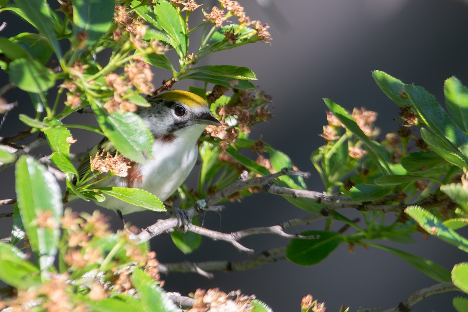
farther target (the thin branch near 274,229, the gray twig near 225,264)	The gray twig.
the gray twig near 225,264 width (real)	0.004 m.
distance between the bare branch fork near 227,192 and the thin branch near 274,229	0.023 m.
